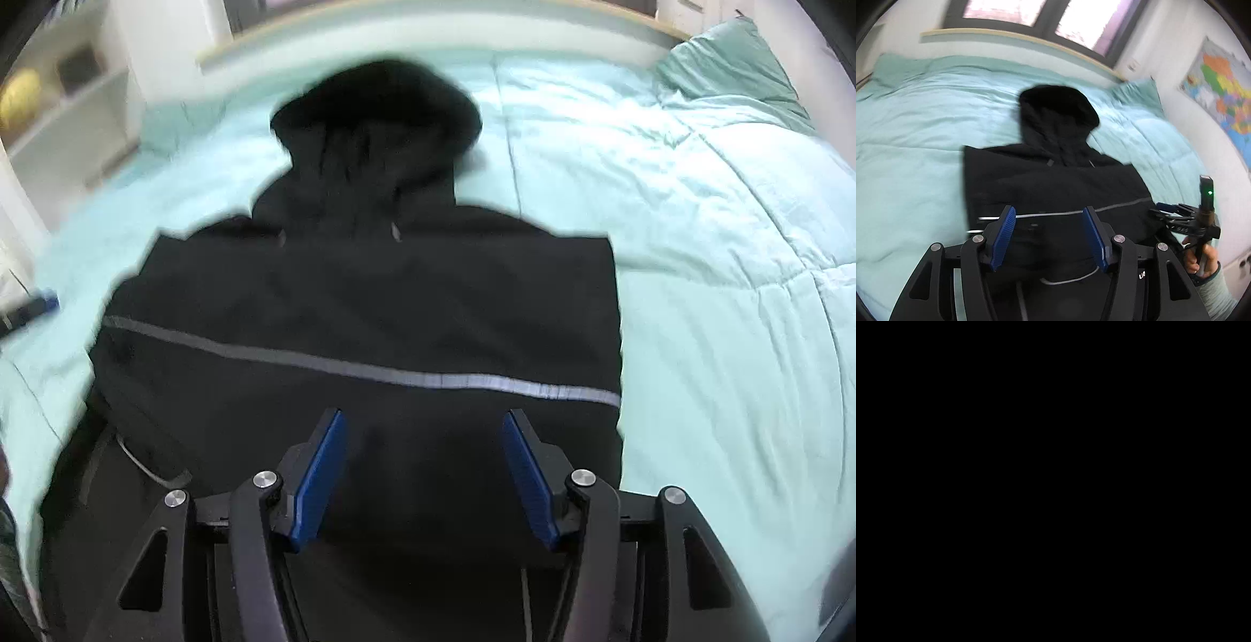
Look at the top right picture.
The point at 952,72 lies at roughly 47.1 cm from the camera.
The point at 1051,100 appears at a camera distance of 45.1 cm.
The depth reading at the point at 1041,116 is 44.2 cm.
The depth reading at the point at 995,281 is 14.9 cm.
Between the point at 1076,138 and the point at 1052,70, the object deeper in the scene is the point at 1052,70.
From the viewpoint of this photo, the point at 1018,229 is 21.5 cm away.
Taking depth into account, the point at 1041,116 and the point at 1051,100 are 6.5 cm apart.
